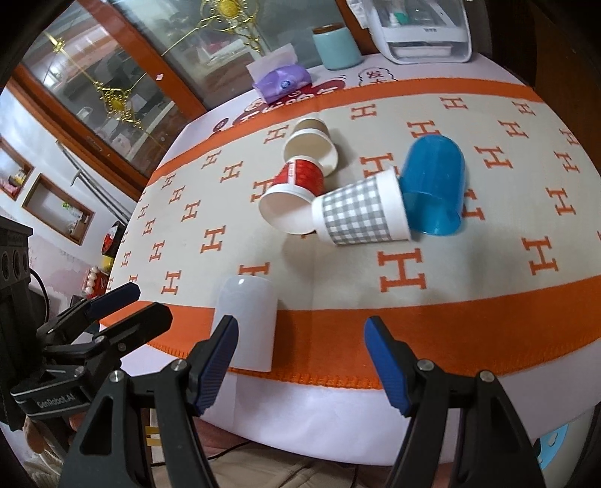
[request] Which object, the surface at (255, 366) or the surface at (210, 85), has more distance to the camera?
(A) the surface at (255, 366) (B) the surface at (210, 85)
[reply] B
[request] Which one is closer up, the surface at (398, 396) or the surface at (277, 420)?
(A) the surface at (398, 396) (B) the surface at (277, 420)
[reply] A
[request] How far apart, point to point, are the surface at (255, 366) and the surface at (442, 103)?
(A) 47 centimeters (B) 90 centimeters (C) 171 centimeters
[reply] A
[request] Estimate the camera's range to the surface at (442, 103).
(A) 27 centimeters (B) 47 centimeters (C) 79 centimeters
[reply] A
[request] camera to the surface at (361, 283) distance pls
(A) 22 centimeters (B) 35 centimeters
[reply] A
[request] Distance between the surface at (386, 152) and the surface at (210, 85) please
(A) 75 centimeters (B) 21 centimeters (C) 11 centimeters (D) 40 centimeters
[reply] A
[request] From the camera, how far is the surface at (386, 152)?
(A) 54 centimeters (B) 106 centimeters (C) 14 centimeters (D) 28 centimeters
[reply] D
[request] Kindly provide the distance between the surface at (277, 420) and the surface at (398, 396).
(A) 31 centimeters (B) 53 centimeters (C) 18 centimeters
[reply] C
